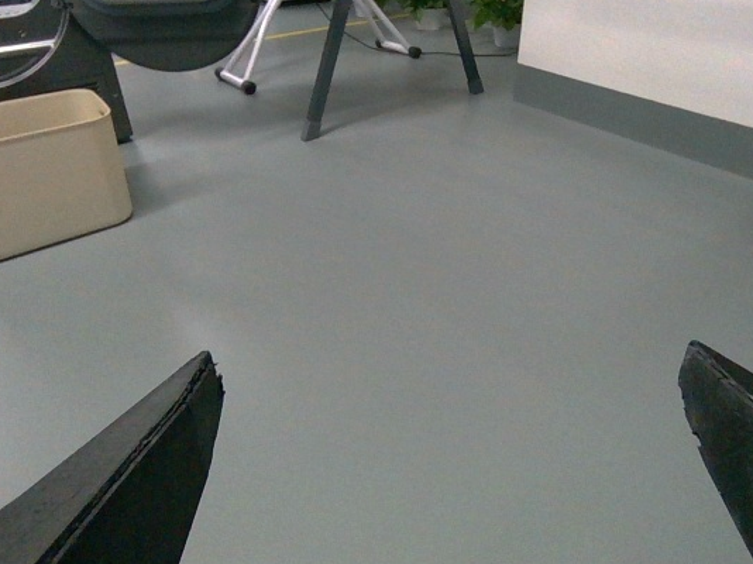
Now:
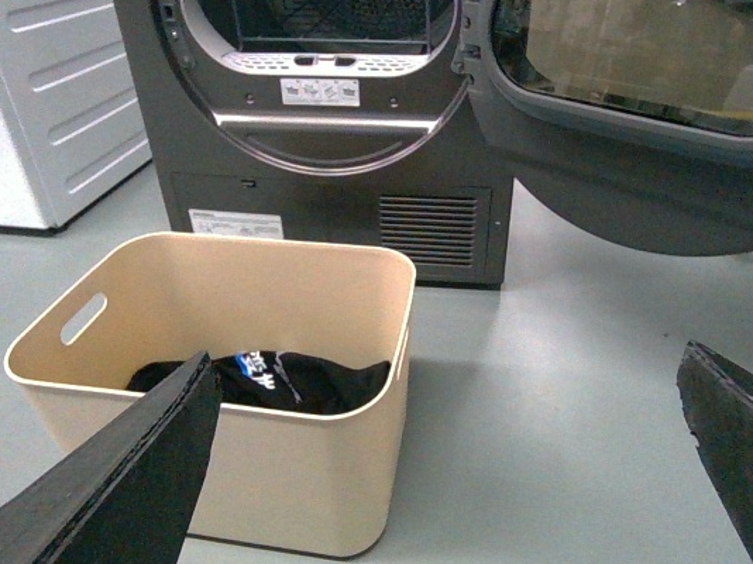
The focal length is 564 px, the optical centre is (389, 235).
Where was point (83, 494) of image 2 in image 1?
on the gripper
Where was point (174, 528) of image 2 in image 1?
on the gripper
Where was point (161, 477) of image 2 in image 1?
on the gripper
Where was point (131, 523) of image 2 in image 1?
on the gripper
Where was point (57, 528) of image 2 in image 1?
on the gripper
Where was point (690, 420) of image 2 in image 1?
on the gripper
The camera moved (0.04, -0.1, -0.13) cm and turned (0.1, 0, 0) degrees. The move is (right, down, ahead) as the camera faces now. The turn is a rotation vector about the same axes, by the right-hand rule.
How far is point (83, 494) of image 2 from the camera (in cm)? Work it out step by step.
In image 1: it moves with the camera, so can't triangulate
Depth by eye ≈ 6.6 cm
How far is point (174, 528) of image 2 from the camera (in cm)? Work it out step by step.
In image 1: it moves with the camera, so can't triangulate
Depth by eye ≈ 8.3 cm
